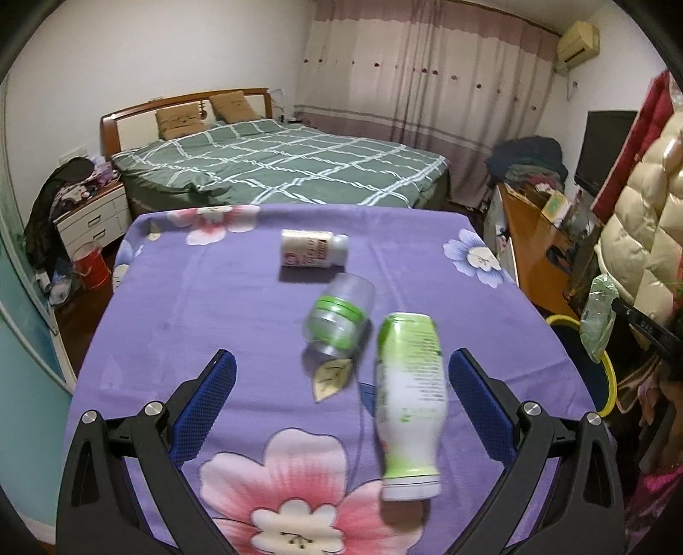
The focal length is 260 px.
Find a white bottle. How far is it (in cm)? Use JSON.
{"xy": [313, 255], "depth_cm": 31.7}
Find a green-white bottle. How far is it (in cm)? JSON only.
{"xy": [409, 401], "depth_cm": 16.1}
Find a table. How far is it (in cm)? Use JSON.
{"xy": [192, 308], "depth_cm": 26.5}
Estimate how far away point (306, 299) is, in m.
0.30
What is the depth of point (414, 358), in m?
0.18
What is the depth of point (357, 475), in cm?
15.8
